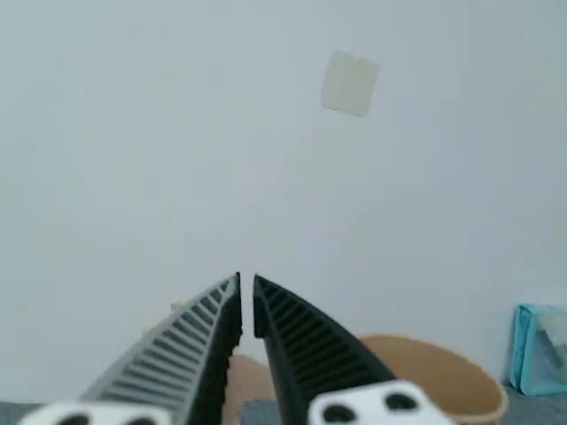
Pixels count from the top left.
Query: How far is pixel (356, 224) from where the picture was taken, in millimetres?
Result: 466 millimetres
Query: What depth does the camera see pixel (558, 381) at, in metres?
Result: 0.553 metres
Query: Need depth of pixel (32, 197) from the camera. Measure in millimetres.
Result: 362 millimetres
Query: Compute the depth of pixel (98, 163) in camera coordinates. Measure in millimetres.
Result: 367 millimetres
